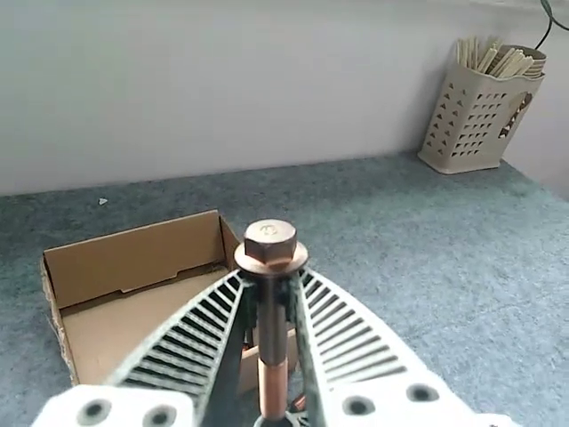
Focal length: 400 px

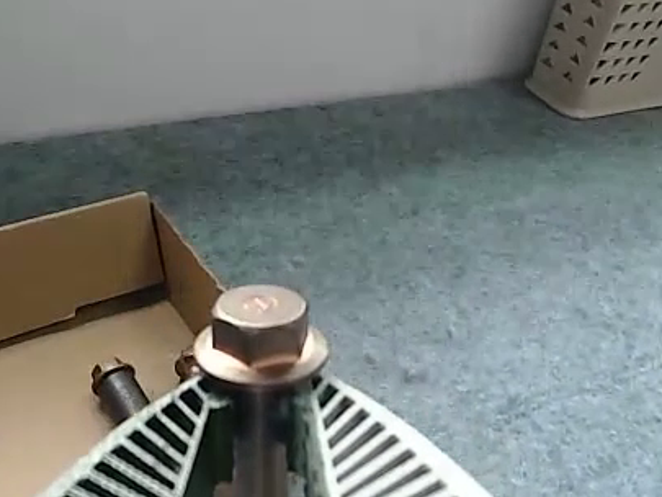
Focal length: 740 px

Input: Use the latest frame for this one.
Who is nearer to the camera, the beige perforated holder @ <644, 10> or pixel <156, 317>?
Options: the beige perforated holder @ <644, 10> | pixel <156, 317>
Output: pixel <156, 317>
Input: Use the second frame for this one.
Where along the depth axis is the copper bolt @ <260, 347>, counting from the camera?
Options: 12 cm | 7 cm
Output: 12 cm
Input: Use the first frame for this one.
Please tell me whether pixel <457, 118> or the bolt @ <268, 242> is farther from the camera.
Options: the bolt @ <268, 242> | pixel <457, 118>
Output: pixel <457, 118>
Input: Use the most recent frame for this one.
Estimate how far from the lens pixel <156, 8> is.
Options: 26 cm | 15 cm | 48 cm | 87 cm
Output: 48 cm
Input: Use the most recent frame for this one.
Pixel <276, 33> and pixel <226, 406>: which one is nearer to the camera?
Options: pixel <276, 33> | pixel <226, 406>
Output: pixel <226, 406>
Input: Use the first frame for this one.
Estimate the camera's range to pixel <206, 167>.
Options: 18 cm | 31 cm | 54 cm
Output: 54 cm
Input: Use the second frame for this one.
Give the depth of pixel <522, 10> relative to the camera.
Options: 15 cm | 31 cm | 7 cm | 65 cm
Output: 65 cm
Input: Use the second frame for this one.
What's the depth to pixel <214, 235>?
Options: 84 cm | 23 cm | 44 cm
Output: 44 cm
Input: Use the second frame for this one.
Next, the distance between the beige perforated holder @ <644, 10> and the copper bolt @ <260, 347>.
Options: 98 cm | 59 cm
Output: 59 cm
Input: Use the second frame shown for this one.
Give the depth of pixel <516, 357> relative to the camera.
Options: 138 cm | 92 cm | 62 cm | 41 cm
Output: 41 cm
